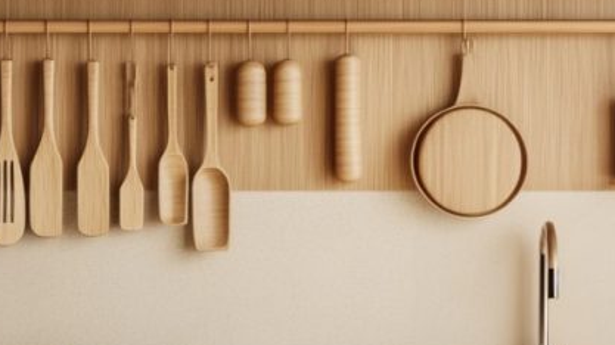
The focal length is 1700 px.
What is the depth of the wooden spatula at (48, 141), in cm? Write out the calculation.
Edges: (46, 57), (45, 239)
Physical span parallel to the image plane: about 39.5 cm
Span in the image = sqrt((46 - 45)^2 + (239 - 57)^2) = 182 px
Distance from the camera = focal length * physical span / span in the image = 1700 * 39.5 / 182 = 369.0 cm
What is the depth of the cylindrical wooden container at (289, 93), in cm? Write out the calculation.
Edges: (287, 58), (286, 127)
Physical span parallel to the image plane: about 14.8 cm
Span in the image = sqrt((287 - 286)^2 + (127 - 58)^2) = 69 px
Distance from the camera = focal length * physical span / span in the image = 1700 * 14.8 / 69 = 364.6 cm
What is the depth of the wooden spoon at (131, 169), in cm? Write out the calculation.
Edges: (131, 61), (131, 231)
Physical span parallel to the image plane: about 36.6 cm
Span in the image = 231 - 61 = 170 px
Distance from the camera = focal length * physical span / span in the image = 1700 * 36.6 / 170 = 366.0 cm
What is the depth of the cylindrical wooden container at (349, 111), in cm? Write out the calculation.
Edges: (347, 53), (347, 185)
Physical span parallel to the image plane: about 28.6 cm
Span in the image = 185 - 53 = 132 px
Distance from the camera = focal length * physical span / span in the image = 1700 * 28.6 / 132 = 368.3 cm
